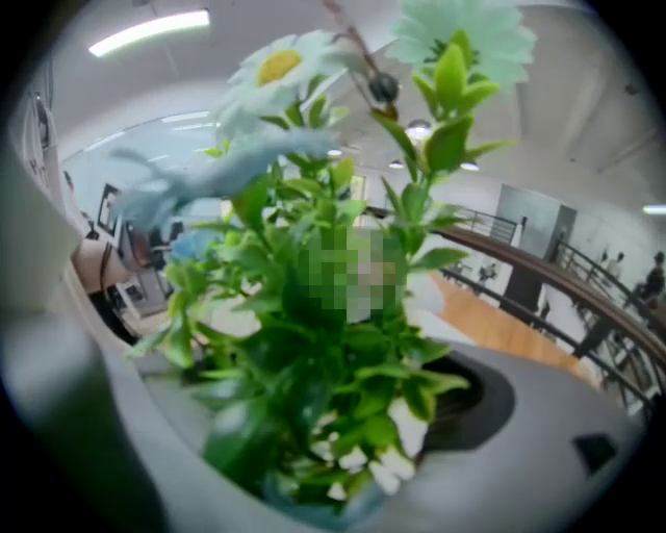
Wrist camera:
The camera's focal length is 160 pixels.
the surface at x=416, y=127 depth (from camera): 1.8 m
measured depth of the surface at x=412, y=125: 1.9 m
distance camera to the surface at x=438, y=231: 0.7 m
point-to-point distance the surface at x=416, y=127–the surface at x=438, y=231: 2.4 m
